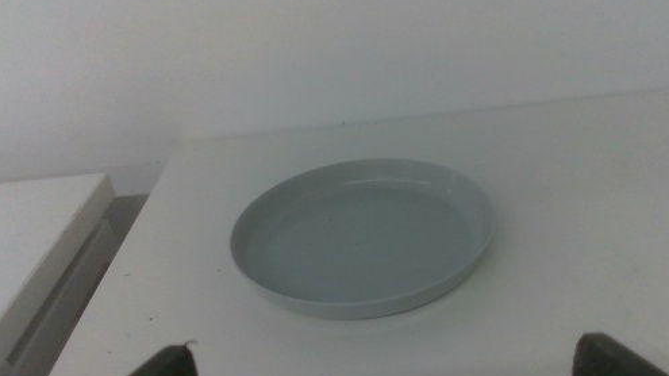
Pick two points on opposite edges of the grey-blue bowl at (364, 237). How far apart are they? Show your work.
Real span ~ 18.0 cm
Edge pixels: (236, 262), (495, 215)
Span in pixels = sqrt((495 - 236)**2 + (262 - 215)**2) = 263 px
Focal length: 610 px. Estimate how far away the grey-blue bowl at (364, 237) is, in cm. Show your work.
Distance from the camera = focal length * real span / span in pixels = 610 * 18.0 / 263 = 41.7 cm
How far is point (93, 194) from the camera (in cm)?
54.9
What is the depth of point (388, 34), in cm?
56.1
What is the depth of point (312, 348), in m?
0.352
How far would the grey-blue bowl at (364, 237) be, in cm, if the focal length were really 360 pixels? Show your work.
Distance from the camera = focal length * real span / span in pixels = 360 * 18.0 / 263 = 24.6 cm
